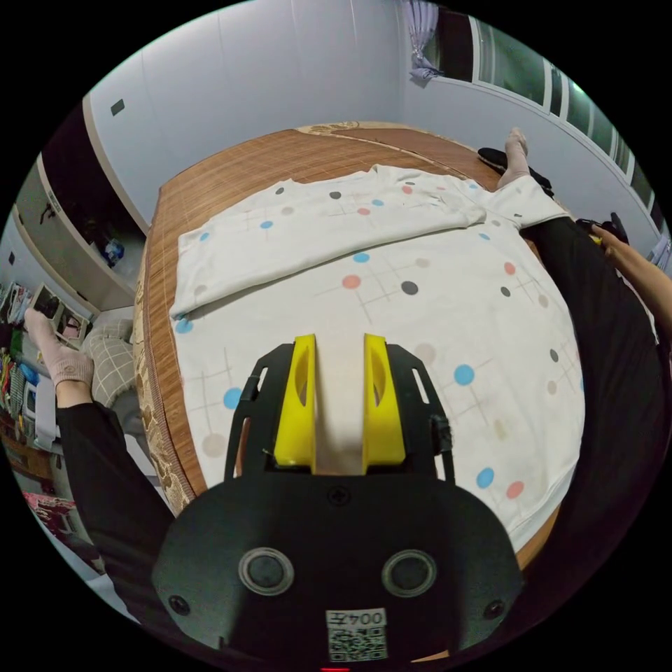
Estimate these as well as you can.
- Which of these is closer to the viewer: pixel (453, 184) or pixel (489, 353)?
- Pixel (489, 353) is the nearer one.
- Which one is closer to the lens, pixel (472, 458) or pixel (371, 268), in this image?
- It looks like pixel (472, 458) is nearer.
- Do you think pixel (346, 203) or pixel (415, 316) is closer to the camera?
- Pixel (415, 316) is closest.
